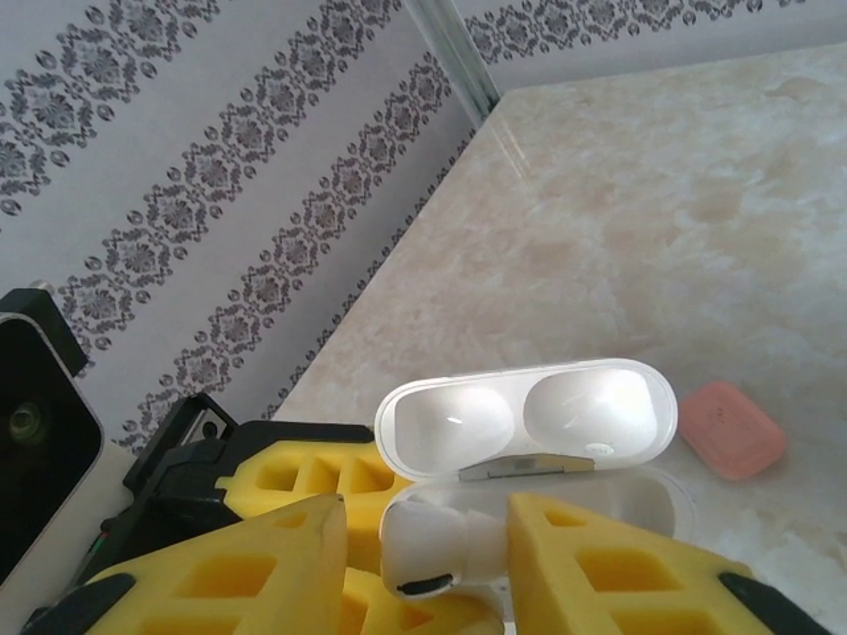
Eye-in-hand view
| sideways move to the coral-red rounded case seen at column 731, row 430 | 18 centimetres to the right |
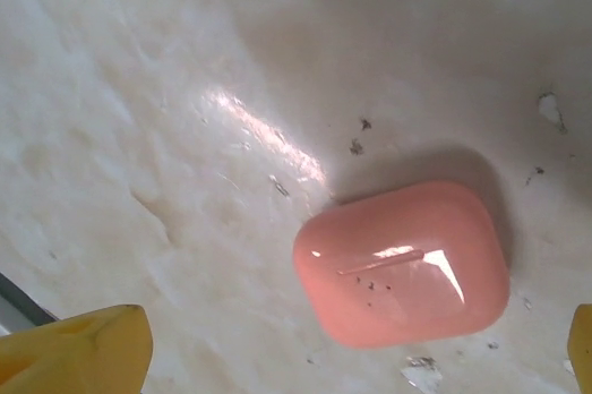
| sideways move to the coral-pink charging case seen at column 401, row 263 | 1 centimetre to the right |
